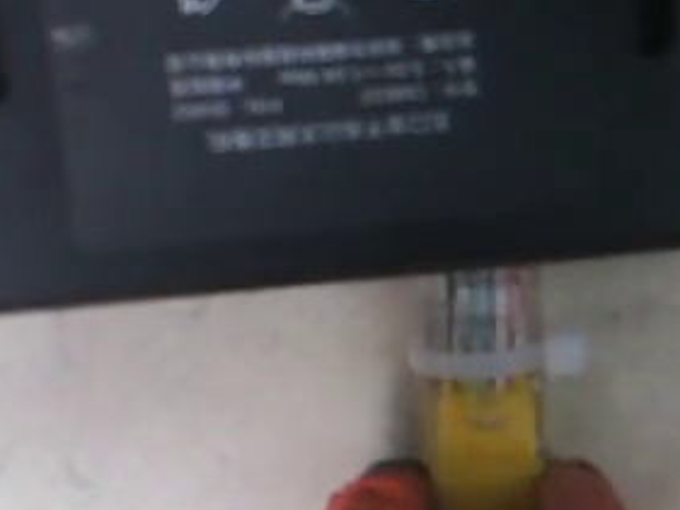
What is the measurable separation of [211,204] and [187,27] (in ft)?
0.047

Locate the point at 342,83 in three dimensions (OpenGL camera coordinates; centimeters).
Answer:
(0.0, 1.4, -9.8)

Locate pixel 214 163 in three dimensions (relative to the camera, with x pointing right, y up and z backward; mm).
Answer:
(-10, 8, -99)

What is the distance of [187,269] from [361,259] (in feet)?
0.047

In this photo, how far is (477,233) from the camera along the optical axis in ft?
0.326

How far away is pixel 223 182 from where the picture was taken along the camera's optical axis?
0.099 metres

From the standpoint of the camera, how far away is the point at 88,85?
98 mm

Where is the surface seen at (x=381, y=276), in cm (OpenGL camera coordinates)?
(0.3, -0.2, -10.1)

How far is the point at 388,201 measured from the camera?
0.325ft

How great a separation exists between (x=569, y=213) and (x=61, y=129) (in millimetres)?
42

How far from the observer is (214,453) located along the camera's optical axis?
13.3 centimetres

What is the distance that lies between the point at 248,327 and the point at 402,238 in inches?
1.40

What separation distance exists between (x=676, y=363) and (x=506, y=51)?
48 mm

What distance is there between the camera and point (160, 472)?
134 millimetres

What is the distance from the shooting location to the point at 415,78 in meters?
0.098

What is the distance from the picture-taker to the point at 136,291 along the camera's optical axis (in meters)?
0.101

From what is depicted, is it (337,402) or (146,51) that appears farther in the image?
(337,402)

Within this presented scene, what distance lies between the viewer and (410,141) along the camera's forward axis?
9.8 cm

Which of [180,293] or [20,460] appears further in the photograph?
[20,460]
